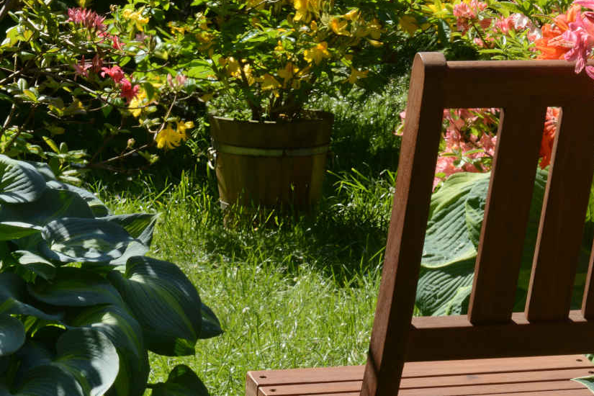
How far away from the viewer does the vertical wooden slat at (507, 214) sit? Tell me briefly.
The vertical wooden slat at (507, 214) sits 2.056 m from the camera.
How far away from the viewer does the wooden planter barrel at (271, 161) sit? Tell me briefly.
The wooden planter barrel at (271, 161) sits 4.676 m from the camera.
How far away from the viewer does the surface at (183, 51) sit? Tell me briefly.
The surface at (183, 51) sits 4.490 m from the camera.
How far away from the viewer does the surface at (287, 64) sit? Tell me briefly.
The surface at (287, 64) sits 4.589 m from the camera.
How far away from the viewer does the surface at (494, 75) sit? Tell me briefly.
The surface at (494, 75) sits 1.944 m from the camera.
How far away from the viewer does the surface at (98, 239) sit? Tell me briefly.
The surface at (98, 239) sits 2.448 m from the camera.
